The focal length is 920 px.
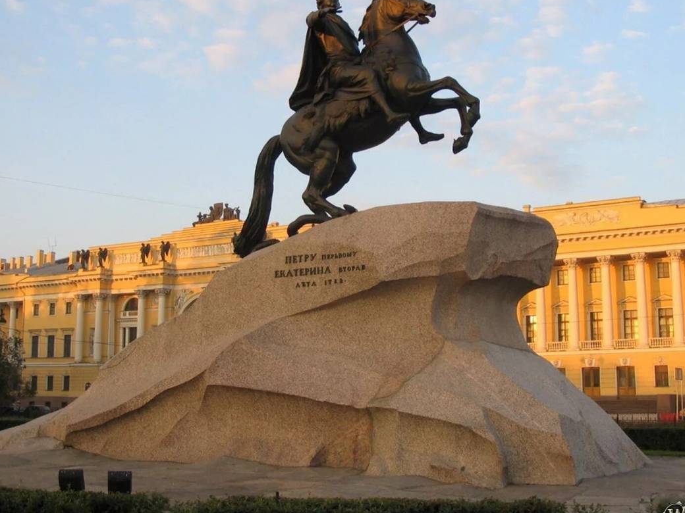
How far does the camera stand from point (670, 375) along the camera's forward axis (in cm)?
6140

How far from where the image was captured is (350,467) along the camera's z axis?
31.3ft

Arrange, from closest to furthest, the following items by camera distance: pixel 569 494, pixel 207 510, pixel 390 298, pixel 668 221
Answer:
1. pixel 207 510
2. pixel 569 494
3. pixel 390 298
4. pixel 668 221

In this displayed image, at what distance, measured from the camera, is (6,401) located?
43758 millimetres

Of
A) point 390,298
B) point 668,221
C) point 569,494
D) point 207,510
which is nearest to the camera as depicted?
point 207,510

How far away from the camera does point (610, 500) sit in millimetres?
7545

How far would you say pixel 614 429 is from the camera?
1044 centimetres

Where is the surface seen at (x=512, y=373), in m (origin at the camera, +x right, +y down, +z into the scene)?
(1.74, 1.19, 9.46)

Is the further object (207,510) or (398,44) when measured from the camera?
(398,44)

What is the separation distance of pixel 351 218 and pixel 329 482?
10.3 ft

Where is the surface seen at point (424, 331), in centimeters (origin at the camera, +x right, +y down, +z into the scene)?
(87, 79, 981)

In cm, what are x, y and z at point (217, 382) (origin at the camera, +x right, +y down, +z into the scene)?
(-135, 137, 999)

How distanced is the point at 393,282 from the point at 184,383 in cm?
260

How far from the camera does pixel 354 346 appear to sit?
10.1 metres

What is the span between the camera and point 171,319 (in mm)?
11757

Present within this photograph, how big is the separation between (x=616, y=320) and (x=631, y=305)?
156cm

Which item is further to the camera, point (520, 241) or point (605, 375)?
point (605, 375)

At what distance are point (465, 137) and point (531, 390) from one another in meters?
3.13

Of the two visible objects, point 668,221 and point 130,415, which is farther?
point 668,221

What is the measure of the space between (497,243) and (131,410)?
180 inches

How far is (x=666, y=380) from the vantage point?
202ft

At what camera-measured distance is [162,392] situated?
10.4 m

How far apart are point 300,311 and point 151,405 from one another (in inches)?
80.1
